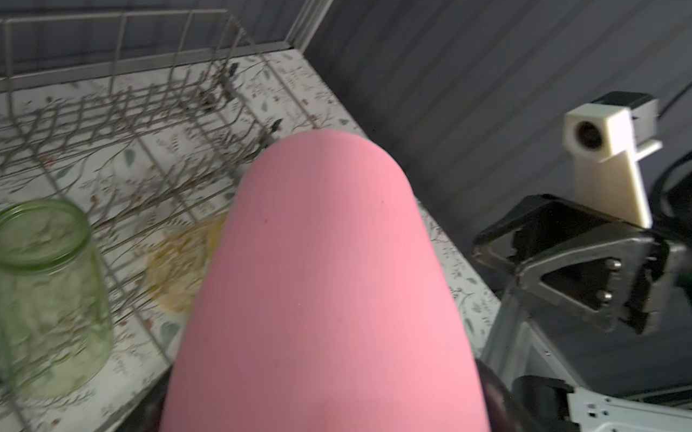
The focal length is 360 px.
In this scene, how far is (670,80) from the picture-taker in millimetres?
551

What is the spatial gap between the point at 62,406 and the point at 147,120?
35.3 centimetres

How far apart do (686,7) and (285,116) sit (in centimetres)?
63.2

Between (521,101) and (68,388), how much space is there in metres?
0.744

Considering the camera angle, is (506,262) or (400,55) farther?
(400,55)

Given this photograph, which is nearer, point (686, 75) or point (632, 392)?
point (686, 75)

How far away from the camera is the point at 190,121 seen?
56.6cm

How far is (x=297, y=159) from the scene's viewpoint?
10.8cm

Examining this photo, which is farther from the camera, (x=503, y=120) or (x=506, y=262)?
(x=503, y=120)

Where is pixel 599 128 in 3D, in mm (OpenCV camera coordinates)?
(168, -56, 247)

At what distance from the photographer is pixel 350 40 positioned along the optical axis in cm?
80.1

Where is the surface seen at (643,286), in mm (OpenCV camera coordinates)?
(195, 42, 258)

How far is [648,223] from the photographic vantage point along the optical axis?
268 mm

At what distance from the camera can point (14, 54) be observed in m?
0.428

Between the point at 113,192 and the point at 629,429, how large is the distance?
2.211ft

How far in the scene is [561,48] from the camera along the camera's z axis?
1.970ft

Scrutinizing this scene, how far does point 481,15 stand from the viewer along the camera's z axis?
25.22 inches

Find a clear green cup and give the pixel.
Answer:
(48, 298)
